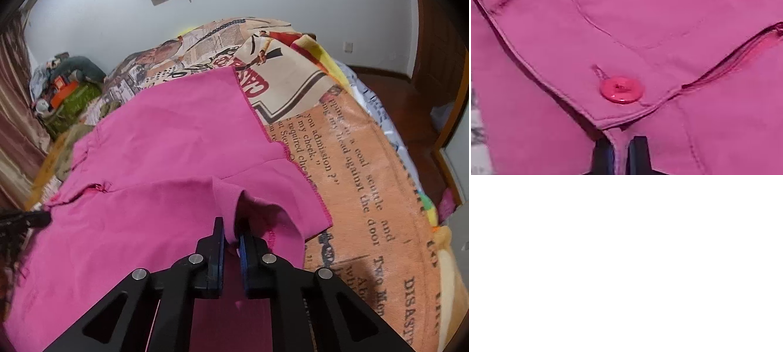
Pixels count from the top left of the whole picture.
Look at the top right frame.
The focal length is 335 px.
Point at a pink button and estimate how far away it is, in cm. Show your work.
Location: (620, 91)
Edge pixels: (599, 90), (644, 90)
Size in the image = 644 − 599 = 45 px
Physical size ≈ 1.7 cm
Distance from the camera = focal length × physical size / size in the image = 335 × 1.7 / 45 = 12.7 cm
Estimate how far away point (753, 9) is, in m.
0.17
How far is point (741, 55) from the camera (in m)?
0.15
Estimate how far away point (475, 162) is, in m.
0.13
